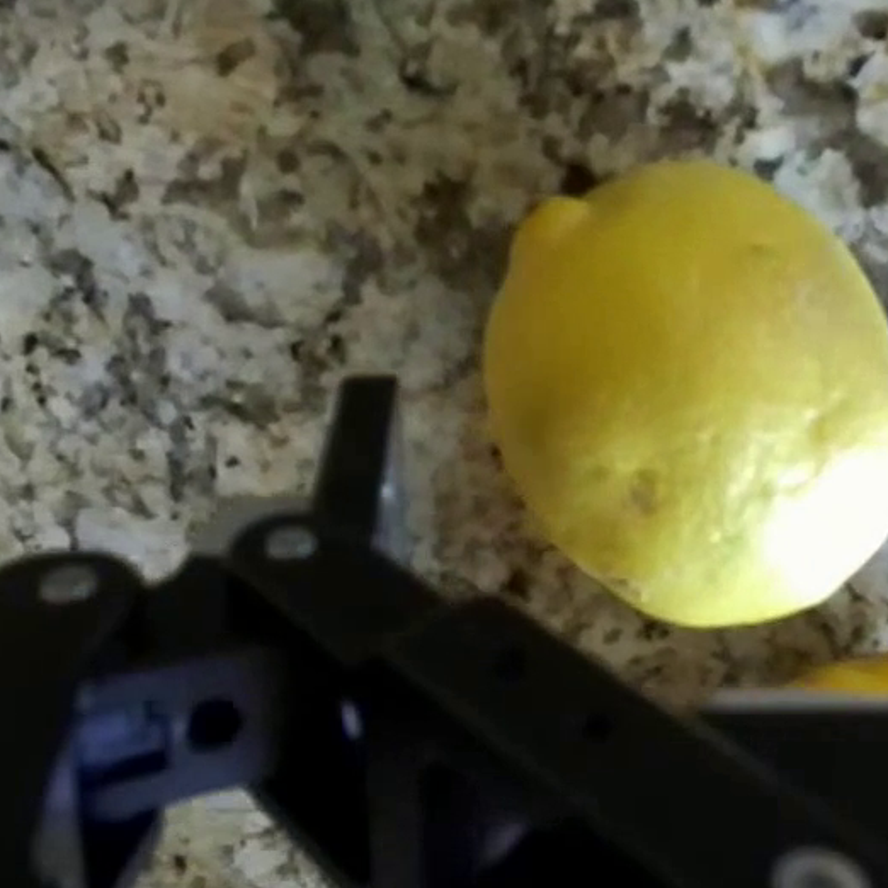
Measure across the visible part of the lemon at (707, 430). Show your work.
True size ≈ 6.3 cm
Endpoints: (620, 178), (773, 618)
Size in pixels = √((773 − 620)² + (618 − 178)²) = 466 px
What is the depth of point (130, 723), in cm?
11.0
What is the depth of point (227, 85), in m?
0.20
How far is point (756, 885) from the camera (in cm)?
6.9
